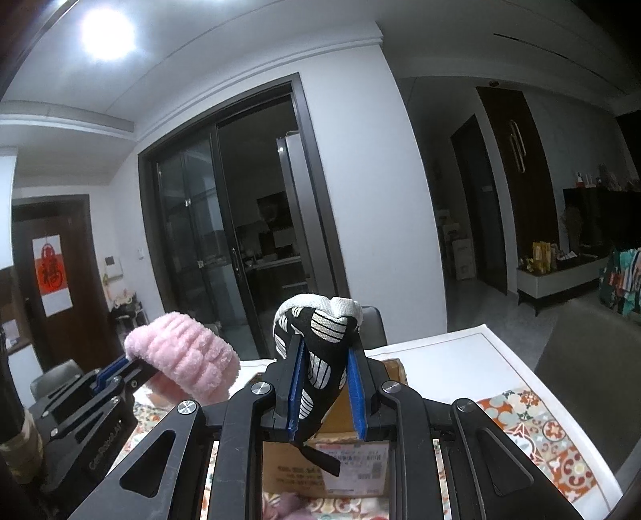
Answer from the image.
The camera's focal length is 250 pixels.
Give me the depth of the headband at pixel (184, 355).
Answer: It's roughly 5.3 in from the lens.
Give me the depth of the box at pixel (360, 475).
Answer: It's roughly 8.4 in from the lens.
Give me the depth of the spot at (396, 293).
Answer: It's roughly 57.1 in from the lens.
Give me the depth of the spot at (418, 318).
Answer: It's roughly 57.4 in from the lens.
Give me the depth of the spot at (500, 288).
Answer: It's roughly 96.5 in from the lens.
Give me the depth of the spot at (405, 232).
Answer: It's roughly 53.9 in from the lens.
